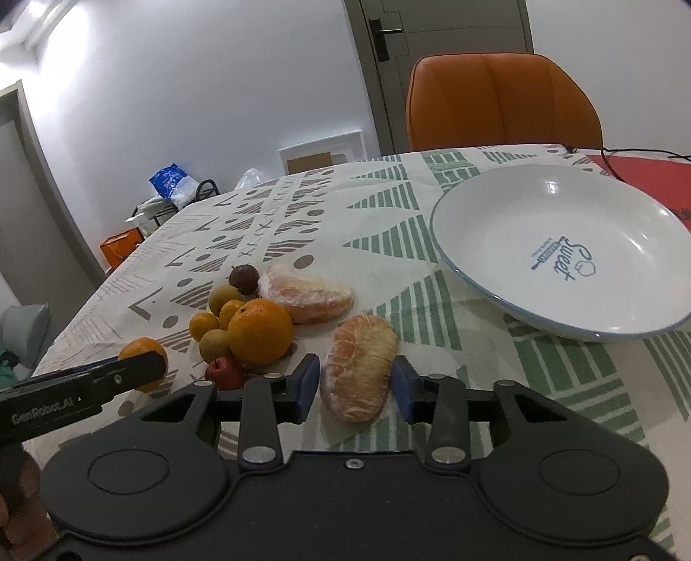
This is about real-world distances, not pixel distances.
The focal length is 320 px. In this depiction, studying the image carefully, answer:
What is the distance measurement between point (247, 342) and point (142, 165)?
2156 mm

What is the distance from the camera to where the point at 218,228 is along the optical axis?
15.54 inches

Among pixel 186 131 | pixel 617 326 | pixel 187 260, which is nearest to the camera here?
pixel 617 326

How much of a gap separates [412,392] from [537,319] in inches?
2.82

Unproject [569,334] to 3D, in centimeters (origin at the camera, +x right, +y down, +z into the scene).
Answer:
(9.9, 2.3, 12.4)

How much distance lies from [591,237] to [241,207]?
0.427 metres

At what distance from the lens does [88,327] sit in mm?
285

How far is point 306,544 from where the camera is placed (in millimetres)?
35

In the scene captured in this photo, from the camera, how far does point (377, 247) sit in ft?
0.859

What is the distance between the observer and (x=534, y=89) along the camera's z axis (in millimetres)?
548

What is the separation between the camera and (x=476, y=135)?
606 millimetres

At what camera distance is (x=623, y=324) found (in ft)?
0.453

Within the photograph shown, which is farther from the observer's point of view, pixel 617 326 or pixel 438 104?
pixel 438 104

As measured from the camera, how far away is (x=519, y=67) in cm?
54.3

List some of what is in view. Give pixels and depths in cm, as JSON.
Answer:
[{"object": "peeled citrus segment", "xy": [359, 371], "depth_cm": 13.2}]

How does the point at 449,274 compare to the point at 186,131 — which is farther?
the point at 186,131

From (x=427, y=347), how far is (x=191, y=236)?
363 millimetres

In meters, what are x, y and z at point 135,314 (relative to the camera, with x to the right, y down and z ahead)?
(-0.225, 0.030, 0.275)
